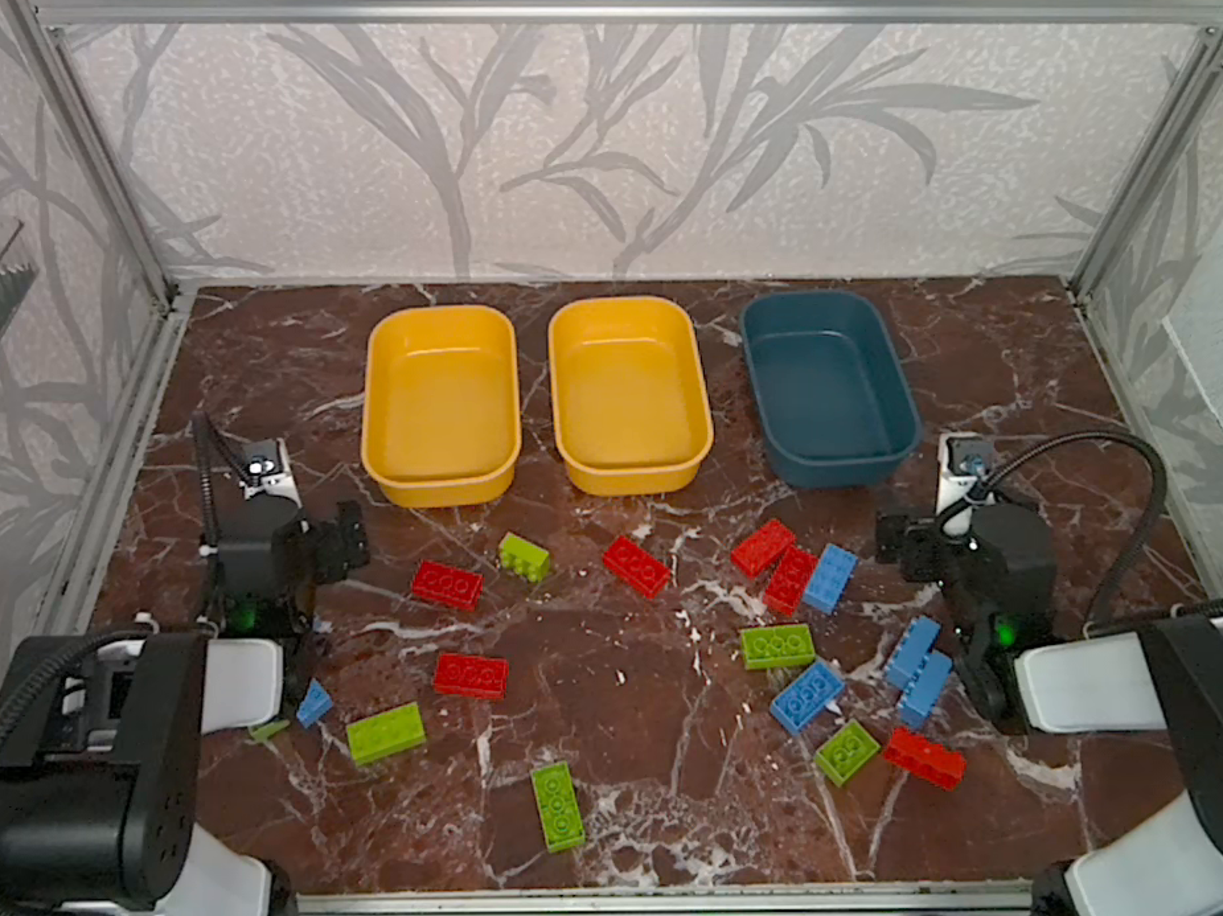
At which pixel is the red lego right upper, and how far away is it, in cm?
(756, 551), 97.8 cm
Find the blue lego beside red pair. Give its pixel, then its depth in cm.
(837, 565), 96.4 cm
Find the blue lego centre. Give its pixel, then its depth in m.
(808, 694), 0.883 m
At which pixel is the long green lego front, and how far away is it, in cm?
(559, 804), 81.8 cm
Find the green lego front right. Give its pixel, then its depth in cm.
(852, 750), 85.1 cm
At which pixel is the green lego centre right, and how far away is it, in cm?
(764, 649), 90.9 cm
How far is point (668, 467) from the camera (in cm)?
99.4
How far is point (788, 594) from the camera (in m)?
0.944
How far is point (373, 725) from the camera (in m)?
0.860
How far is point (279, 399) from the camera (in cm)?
112.4
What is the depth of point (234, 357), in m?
1.164
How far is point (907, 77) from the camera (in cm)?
105.4
